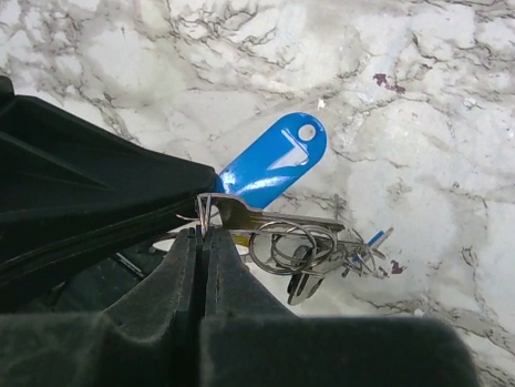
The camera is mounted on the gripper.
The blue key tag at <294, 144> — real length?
0.040m
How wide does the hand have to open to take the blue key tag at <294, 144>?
0.022m
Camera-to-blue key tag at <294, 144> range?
0.157m
